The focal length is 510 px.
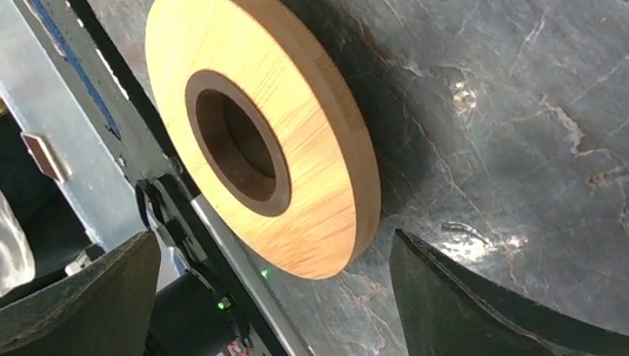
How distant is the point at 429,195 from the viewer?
0.541 ft

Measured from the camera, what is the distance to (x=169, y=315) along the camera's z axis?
33.4 cm

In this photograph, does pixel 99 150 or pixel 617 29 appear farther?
pixel 99 150

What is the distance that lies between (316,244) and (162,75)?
0.309ft

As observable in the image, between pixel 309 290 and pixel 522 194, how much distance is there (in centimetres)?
15.7

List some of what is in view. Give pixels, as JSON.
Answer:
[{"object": "ring", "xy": [319, 170]}]

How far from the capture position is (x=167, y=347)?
329mm

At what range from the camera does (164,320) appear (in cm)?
33.2

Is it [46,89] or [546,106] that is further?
[46,89]

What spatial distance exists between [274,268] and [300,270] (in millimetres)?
100

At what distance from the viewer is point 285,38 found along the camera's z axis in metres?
0.142

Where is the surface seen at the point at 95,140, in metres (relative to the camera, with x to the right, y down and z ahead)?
(-0.201, -0.035, 0.453)

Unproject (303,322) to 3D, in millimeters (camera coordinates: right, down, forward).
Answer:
(-7, 87, 302)

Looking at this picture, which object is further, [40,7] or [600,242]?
[40,7]

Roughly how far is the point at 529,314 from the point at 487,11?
0.069m

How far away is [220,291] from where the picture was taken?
1.148ft

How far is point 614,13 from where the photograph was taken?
0.329 feet

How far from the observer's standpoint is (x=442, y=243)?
17.2cm
